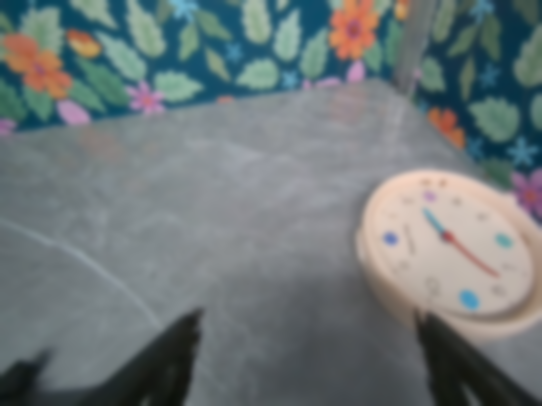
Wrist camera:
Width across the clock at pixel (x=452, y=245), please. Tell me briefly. The real width of the clock at pixel (x=452, y=245) is roughly 12.4 cm.
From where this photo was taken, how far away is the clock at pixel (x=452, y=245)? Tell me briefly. The estimated depth of the clock at pixel (x=452, y=245) from the camera is 16.5 cm.
